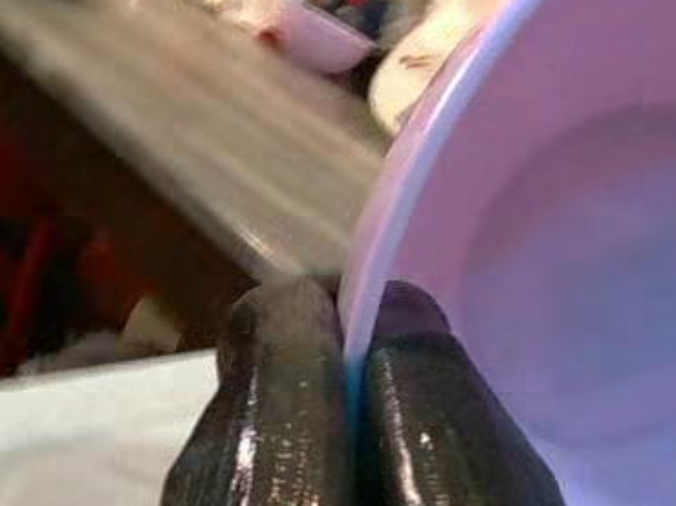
Give me the range from the camera to the spot at pixel x=656, y=435. 14.9 cm
What's the camera's distance to the spot at pixel x=141, y=24? 72.6 cm
Pick the farther one: the spot at pixel x=343, y=4 or the spot at pixel x=407, y=343. the spot at pixel x=343, y=4
Estimate the distance that separates the spot at pixel x=152, y=131 and the spot at pixel x=141, y=24. 29.9 cm
